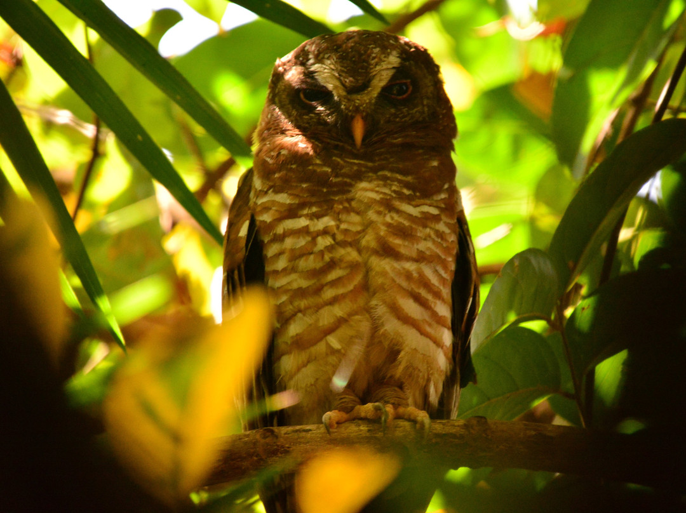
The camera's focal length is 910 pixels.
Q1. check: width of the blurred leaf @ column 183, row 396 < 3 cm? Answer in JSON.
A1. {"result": false}

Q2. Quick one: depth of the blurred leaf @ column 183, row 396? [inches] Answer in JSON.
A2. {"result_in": 13.9}

